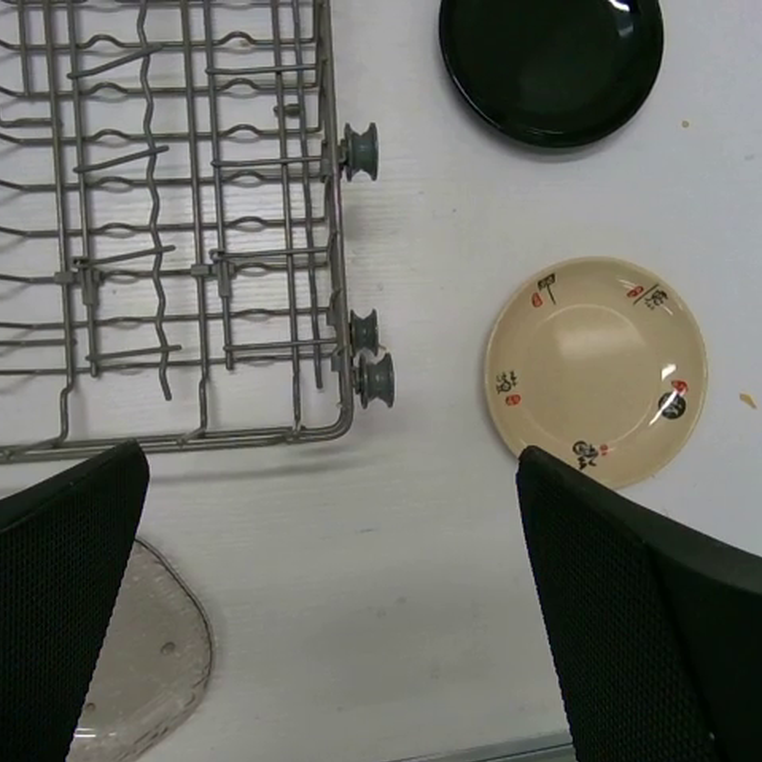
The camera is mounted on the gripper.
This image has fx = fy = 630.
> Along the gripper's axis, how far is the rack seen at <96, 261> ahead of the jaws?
Estimated 220 mm.
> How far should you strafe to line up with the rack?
My estimate is 155 mm left.
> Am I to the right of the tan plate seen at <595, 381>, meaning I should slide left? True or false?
false
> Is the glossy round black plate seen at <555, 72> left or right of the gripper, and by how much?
Looks like 137 mm right.
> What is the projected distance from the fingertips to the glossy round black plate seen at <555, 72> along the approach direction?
344 mm more.
